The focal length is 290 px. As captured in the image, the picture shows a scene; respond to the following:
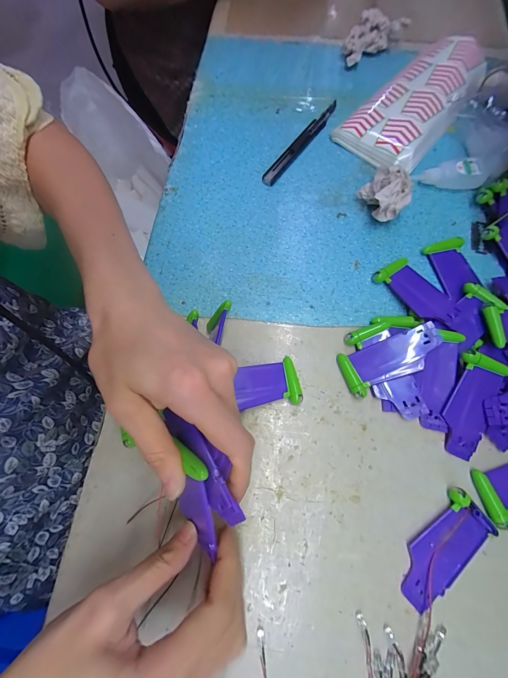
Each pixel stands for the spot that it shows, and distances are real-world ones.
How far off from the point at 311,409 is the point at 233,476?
0.421 ft

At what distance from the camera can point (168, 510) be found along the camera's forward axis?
0.791ft

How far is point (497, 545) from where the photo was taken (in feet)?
0.747

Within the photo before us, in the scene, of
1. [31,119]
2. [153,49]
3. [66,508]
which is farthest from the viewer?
[153,49]

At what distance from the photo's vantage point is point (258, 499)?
242 mm

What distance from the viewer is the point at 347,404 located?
0.873ft

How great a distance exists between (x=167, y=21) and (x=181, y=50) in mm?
37

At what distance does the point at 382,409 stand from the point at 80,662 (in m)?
0.253

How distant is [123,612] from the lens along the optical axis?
15.0 centimetres

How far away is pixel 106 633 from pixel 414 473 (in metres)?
0.239

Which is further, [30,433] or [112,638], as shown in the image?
[30,433]

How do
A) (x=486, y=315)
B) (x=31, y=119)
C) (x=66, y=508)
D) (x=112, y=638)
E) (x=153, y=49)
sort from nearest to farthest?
(x=112, y=638) < (x=31, y=119) < (x=486, y=315) < (x=66, y=508) < (x=153, y=49)

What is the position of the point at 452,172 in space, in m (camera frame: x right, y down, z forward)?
(0.224, -0.188, 0.324)

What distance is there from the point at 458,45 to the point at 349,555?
0.596m

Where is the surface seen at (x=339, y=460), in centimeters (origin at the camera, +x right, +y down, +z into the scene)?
(7.5, 10.6, 25.1)

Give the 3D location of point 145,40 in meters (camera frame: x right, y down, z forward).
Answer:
(-0.182, -0.502, 0.483)

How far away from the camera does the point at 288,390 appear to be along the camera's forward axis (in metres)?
0.260

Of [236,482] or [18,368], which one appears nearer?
[236,482]

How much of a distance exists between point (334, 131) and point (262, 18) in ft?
1.386

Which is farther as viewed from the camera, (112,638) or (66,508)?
(66,508)

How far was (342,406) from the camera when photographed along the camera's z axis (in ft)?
0.872

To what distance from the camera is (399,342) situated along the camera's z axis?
264mm

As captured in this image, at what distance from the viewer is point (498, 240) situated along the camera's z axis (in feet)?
0.974
